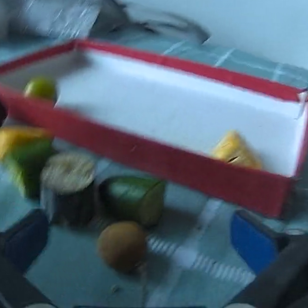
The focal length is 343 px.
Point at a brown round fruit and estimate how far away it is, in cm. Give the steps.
Position in the image: (122, 245)
Edge pixels: (101, 231), (145, 258)
Size in the image = sqrt((145 - 101)^2 + (258 - 231)^2) = 52 px
Physical size: about 2.8 cm
Distance from the camera = focal length * physical size / size in the image = 343 * 2.8 / 52 = 18.5 cm
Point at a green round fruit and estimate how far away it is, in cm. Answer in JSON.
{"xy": [41, 88], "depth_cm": 31.0}
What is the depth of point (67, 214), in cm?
19.8
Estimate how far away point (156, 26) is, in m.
0.656
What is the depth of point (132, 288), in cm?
16.8
